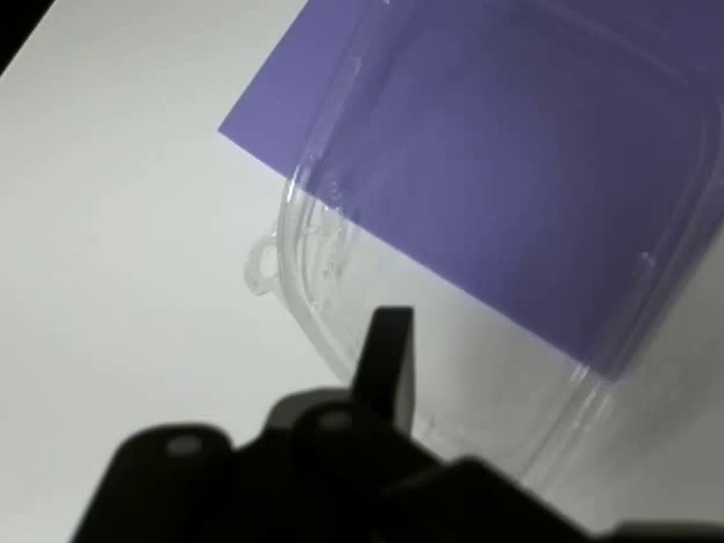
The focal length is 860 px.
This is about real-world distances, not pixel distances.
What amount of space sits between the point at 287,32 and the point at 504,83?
15.7 cm

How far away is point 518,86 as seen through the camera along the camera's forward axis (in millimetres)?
304

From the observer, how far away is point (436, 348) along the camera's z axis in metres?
0.281

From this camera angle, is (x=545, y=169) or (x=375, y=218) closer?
(x=545, y=169)

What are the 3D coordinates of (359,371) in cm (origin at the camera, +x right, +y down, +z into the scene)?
(0.0, 1.5, 13.2)

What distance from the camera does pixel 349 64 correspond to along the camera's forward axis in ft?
1.246

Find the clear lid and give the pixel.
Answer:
(506, 196)

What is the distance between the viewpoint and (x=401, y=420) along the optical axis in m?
0.135

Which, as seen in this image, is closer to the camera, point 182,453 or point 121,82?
point 182,453

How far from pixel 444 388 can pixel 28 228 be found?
0.344 meters

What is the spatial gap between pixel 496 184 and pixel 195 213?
0.175 meters

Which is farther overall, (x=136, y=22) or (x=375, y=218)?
(x=136, y=22)

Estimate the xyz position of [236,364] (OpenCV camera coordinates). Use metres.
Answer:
(-0.048, 0.036, 0.348)

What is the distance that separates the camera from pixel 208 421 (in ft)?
1.134

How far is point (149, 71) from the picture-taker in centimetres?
51.7

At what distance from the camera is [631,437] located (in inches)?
8.81

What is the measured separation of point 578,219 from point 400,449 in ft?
0.550

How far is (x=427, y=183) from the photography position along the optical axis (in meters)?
0.316
